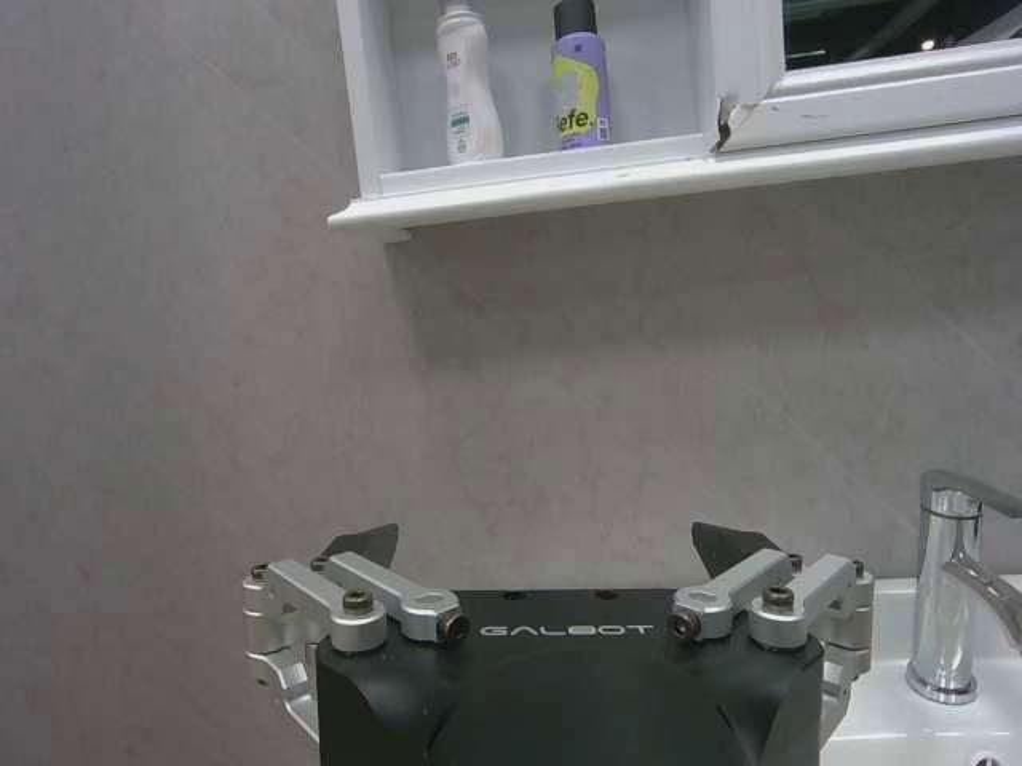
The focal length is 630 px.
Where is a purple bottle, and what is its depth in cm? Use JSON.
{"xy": [580, 51], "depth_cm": 48.9}
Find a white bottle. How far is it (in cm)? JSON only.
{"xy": [473, 131], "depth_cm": 50.4}
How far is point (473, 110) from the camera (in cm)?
50.2
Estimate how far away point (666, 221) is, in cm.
56.7
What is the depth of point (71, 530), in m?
0.697
